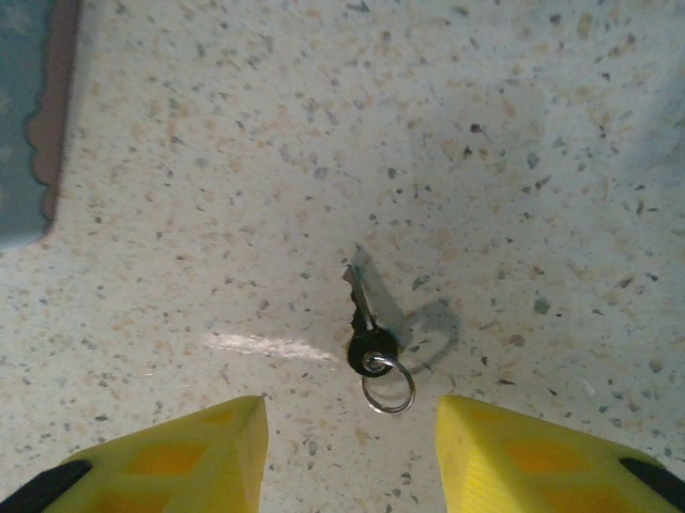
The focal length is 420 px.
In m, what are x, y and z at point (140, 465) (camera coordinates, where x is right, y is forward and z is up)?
(-0.033, 0.067, -0.033)

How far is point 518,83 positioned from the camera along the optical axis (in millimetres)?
89

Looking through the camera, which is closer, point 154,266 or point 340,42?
point 340,42

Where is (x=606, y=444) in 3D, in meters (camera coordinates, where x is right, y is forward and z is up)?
(0.043, 0.067, -0.030)

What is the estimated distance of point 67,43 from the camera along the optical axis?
0.115m

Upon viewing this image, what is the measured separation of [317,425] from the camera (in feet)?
0.405

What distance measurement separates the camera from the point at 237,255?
0.118 meters

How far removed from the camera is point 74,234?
13.2 cm

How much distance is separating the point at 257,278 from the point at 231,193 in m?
0.024

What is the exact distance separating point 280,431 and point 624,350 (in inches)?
3.75

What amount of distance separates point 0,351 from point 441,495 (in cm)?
16.3

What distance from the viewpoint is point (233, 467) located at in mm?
70

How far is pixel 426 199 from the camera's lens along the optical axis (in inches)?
3.94

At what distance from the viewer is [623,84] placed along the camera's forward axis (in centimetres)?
8.4

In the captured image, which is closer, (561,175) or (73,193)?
(561,175)

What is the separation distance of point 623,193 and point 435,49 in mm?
51

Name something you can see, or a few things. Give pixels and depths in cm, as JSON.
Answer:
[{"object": "key", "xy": [364, 310], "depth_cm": 10.9}]

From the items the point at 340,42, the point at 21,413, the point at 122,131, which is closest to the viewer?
the point at 340,42
